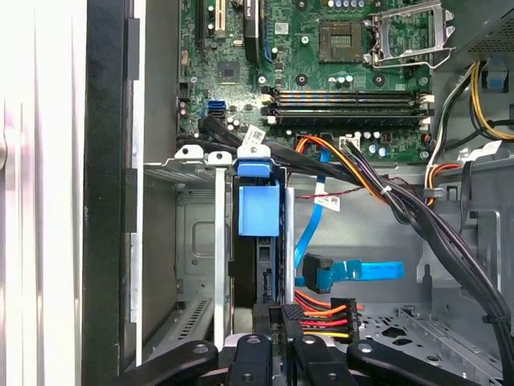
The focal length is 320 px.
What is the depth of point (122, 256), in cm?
15.3
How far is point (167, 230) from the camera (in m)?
0.287
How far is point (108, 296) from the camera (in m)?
0.150
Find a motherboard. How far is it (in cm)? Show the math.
Location: (283, 67)
Endpoints: (180, 82), (430, 82)
Size in the image = 430 - 180 = 250 px
Physical size ≈ 23.9 cm
Distance = focal length * physical size / size in the image = 320 * 23.9 / 250 = 30.6 cm
